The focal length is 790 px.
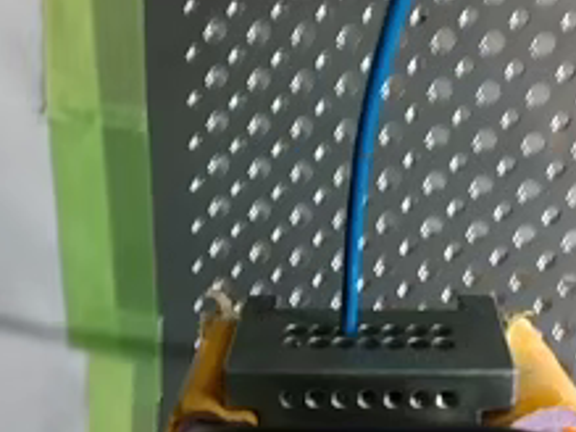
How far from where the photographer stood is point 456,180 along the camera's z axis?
333mm

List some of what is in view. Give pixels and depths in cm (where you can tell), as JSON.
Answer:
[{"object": "dark grey connector block", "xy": [369, 378], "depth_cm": 11.5}, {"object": "blue cable", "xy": [366, 148]}]

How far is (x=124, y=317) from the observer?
0.401 meters

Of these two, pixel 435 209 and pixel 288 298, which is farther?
pixel 288 298

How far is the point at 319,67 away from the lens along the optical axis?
0.340 metres

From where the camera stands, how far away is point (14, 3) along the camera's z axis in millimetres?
379

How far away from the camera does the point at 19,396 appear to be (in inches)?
17.21

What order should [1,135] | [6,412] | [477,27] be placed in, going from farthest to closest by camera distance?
[6,412] > [1,135] > [477,27]

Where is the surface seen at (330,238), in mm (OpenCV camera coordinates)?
(19, 10, 357)

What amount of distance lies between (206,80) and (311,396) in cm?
25.9

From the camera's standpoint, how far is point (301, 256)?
364 mm

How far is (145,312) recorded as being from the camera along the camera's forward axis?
397 millimetres

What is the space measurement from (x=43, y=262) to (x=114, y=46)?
117mm

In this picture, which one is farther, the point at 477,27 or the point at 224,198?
the point at 224,198

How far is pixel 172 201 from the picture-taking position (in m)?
0.378

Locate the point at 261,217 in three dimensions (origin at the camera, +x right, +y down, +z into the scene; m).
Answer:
(-0.012, 0.001, 0.365)

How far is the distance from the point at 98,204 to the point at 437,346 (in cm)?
29.3

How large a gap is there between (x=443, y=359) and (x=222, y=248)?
0.265 m
